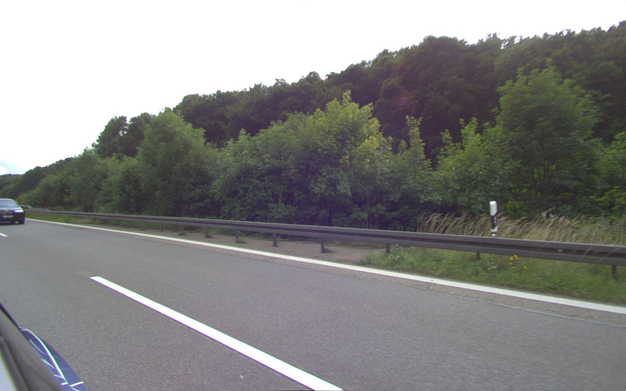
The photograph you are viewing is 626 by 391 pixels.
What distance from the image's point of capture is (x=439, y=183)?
41.6 ft

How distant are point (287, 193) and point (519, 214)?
10.6 meters

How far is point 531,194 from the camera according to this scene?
39.8 feet

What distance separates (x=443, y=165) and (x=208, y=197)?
11463 mm

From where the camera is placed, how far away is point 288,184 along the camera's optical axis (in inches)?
576

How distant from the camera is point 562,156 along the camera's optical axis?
11.5 metres

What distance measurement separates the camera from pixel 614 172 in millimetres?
11364

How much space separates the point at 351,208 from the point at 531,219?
22.9 ft

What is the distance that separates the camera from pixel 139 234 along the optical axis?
1457cm

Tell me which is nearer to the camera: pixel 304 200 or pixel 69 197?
pixel 304 200

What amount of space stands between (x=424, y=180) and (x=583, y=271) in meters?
7.71

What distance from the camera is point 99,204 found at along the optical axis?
2433cm

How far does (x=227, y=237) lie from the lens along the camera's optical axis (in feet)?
47.9

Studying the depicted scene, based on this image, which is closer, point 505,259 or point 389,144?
point 505,259

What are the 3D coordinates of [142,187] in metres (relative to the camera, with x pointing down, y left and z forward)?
(-0.40, 9.86, 19.35)

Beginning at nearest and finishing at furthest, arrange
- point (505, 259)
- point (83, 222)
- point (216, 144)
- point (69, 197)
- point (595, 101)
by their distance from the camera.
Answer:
point (505, 259) < point (595, 101) < point (216, 144) < point (83, 222) < point (69, 197)

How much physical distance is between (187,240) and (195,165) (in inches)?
238

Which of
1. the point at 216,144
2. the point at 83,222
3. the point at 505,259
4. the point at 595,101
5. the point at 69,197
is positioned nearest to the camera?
the point at 505,259

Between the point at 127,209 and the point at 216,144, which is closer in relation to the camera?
the point at 216,144

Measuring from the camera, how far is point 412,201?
13507 millimetres

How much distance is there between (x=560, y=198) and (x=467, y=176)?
2890 millimetres

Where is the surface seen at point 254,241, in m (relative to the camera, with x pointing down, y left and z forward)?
(1.80, 2.12, 12.79)

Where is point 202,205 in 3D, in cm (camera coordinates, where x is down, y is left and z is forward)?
(55, 540, 1666)
